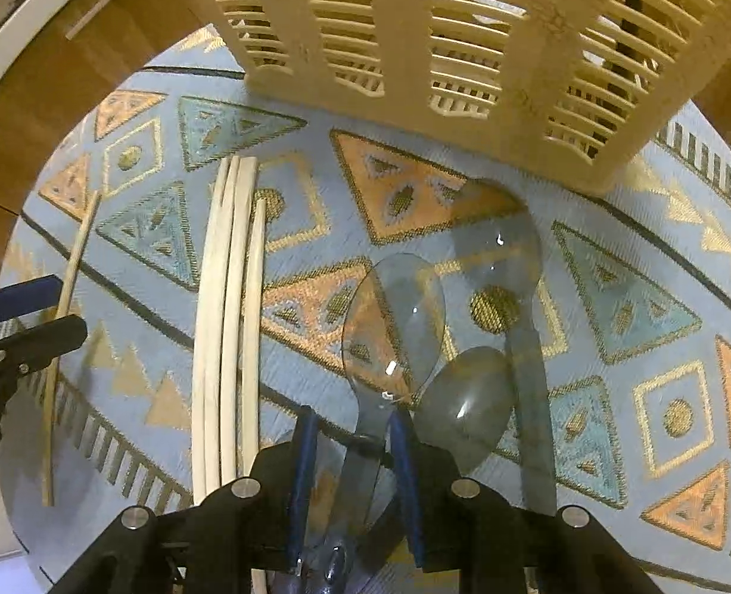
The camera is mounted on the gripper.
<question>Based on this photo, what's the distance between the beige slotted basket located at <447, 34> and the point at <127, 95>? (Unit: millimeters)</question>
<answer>Around 216 millimeters.</answer>
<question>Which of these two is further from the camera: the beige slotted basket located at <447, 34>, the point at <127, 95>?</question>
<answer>The point at <127, 95> is farther.</answer>
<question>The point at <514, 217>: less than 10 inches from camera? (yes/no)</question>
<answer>Yes.</answer>
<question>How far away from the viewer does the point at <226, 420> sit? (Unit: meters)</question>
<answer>About 0.131 meters.</answer>
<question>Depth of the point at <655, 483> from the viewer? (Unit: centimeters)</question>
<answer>About 10.5 centimeters.</answer>
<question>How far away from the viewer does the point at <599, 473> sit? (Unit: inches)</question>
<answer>About 4.4 inches from the camera.</answer>
